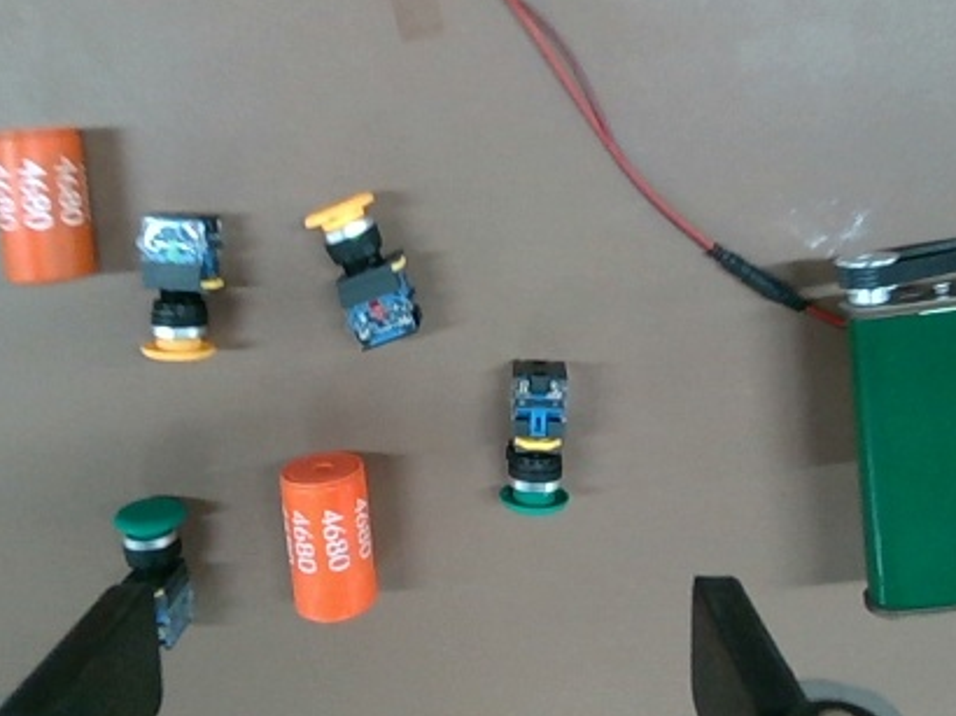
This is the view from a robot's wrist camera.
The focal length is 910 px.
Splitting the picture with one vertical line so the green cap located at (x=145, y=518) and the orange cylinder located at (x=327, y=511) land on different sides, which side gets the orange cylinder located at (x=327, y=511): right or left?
right
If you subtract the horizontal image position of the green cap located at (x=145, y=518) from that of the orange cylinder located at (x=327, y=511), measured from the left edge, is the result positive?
yes
